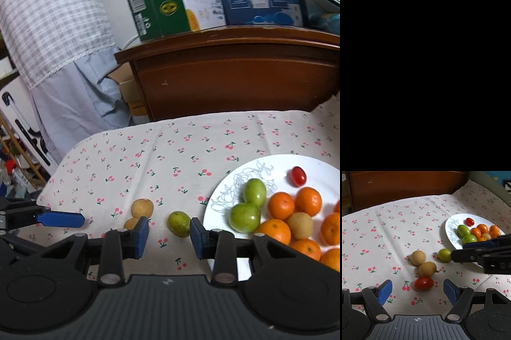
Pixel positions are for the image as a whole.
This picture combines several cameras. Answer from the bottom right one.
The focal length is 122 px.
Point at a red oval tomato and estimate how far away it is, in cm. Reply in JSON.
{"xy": [424, 282], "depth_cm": 17.8}
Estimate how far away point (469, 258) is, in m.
0.150
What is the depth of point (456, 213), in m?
0.355
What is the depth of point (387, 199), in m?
0.377
